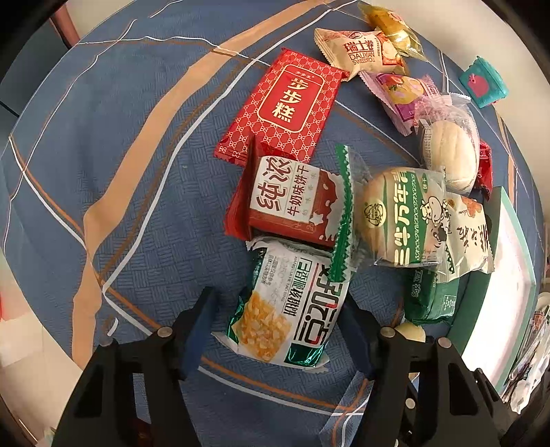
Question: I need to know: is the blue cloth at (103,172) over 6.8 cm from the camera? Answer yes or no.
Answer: Yes.

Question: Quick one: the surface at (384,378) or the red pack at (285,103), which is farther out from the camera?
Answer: That would be the red pack at (285,103).

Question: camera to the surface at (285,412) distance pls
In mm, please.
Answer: It's 112 mm away.

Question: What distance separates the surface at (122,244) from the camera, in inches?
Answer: Estimated at 4.4 in.

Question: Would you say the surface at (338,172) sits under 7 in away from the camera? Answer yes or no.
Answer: Yes.

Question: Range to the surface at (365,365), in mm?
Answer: Estimated at 61 mm.

